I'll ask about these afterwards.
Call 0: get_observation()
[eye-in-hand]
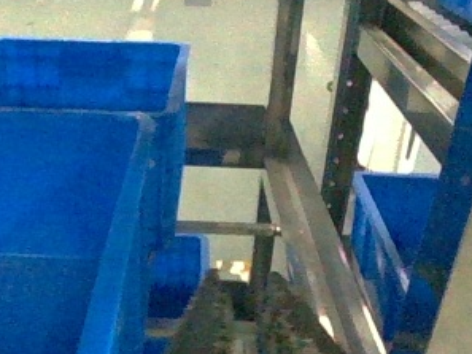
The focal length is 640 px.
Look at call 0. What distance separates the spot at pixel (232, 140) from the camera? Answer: 102.7 cm
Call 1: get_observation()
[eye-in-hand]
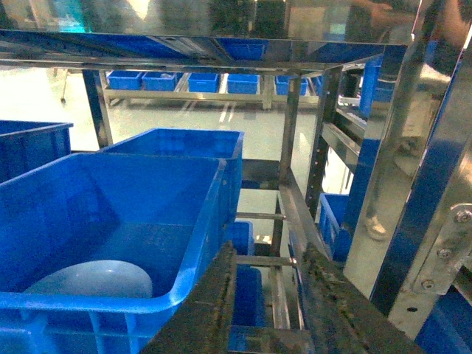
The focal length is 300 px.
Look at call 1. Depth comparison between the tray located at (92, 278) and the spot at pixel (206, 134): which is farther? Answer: The spot at pixel (206, 134)
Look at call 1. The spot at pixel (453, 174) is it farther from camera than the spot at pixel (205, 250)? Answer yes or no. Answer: No
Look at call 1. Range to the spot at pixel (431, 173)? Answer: 26.4 cm
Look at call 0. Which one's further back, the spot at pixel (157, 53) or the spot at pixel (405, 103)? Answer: The spot at pixel (157, 53)
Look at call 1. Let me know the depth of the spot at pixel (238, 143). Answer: 84.8 cm
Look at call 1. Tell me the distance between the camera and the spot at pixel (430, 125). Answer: 23.1 cm
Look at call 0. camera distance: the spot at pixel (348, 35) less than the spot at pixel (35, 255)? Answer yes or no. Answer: No
